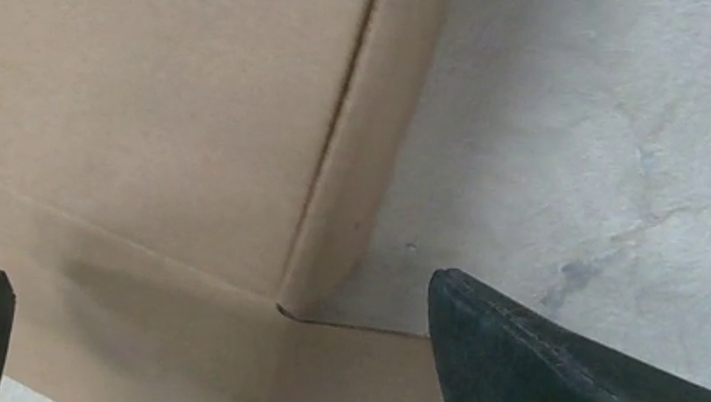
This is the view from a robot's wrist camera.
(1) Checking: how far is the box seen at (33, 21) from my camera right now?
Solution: 144 millimetres
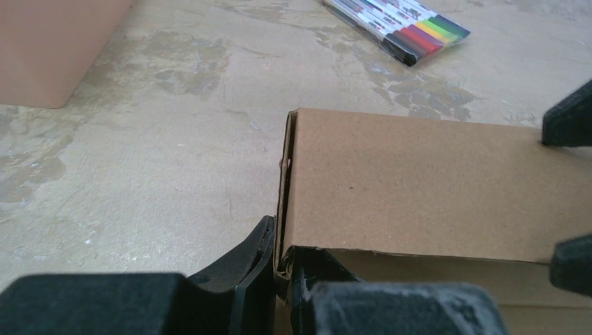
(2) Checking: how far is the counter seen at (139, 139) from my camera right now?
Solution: 199 millimetres
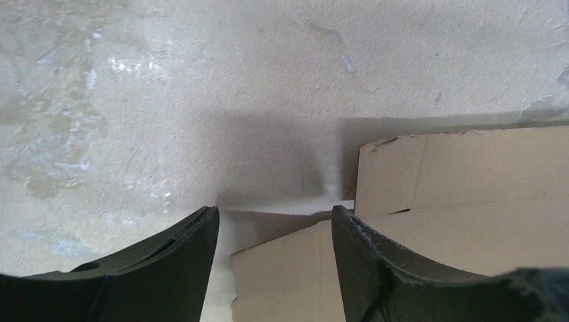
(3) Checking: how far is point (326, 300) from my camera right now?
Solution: 183 millimetres
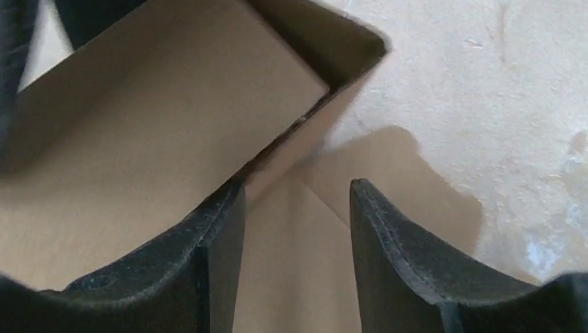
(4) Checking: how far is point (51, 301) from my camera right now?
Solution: 42 millimetres
